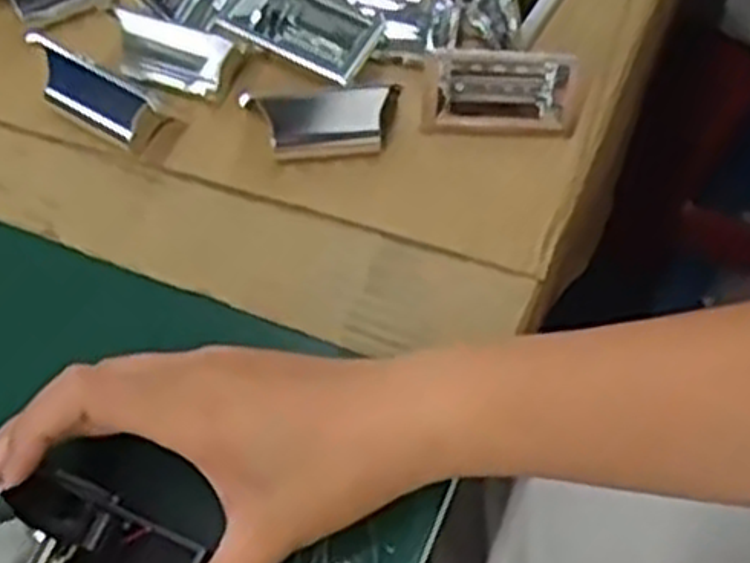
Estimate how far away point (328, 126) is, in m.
0.43
